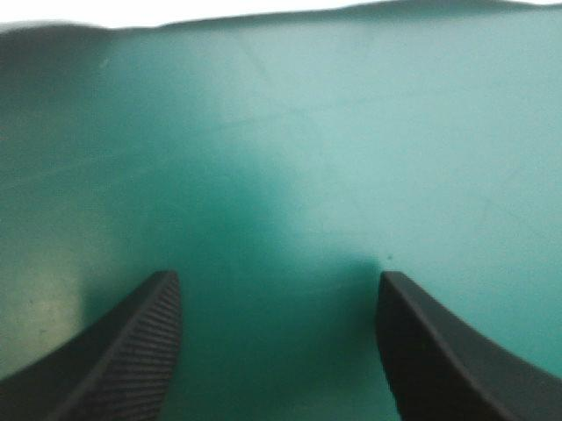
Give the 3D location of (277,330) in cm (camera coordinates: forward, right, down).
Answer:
(12.2, 0.0, 4.0)

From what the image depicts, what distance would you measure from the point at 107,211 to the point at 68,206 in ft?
0.033

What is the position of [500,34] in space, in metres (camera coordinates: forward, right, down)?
(0.123, 0.062, -0.043)

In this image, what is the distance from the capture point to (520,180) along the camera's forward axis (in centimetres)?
12.5

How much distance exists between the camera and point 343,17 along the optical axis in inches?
4.71

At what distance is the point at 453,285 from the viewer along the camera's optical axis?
125 mm

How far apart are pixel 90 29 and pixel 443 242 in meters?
0.112

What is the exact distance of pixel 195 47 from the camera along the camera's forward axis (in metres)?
0.117

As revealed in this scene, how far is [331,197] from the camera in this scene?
0.398 ft

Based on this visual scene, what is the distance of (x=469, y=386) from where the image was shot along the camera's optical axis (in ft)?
0.224

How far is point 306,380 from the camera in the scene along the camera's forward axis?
123 millimetres

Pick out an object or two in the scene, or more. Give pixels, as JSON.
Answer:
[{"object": "T-shirt", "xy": [264, 10]}]

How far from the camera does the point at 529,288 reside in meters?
0.127

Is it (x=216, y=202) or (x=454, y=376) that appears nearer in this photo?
(x=454, y=376)

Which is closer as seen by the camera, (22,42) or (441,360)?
(441,360)

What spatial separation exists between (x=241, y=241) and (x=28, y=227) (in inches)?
2.19

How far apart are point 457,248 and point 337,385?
5.2cm
